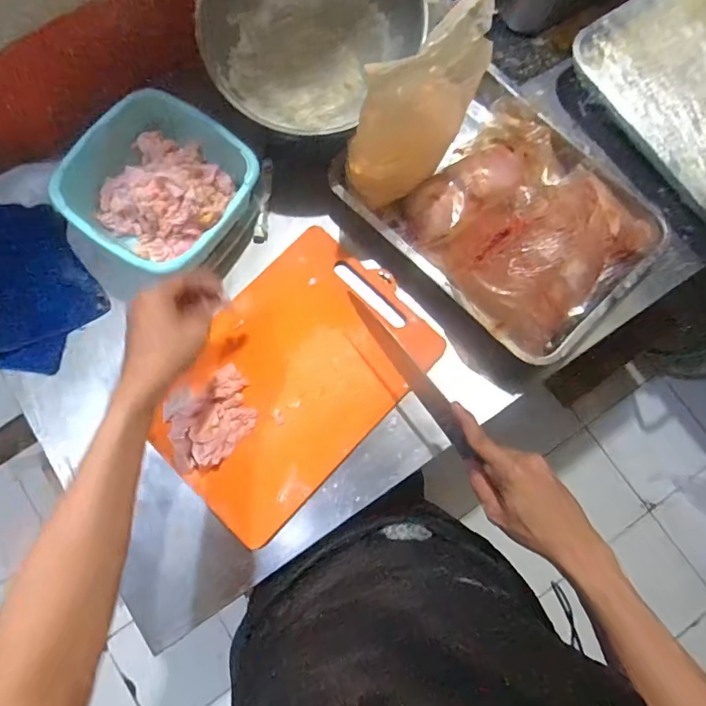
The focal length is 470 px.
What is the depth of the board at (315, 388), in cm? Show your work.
Opposite edges: (392, 278), (193, 491)
True size: about 37.2 cm
Apparent size = sqrt((392 - 193)^2 + (491 - 278)^2) = 291 px
Distance = focal length * true size / apparent size = 470 * 37.2 / 291 = 60.1 cm
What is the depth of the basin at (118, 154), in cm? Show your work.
Opposite edges: (87, 129), (223, 237)
True size: about 21.9 cm
Apparent size = sqrt((223 - 87)^2 + (237 - 129)^2) = 174 px
Distance = focal length * true size / apparent size = 470 * 21.9 / 174 = 59.2 cm
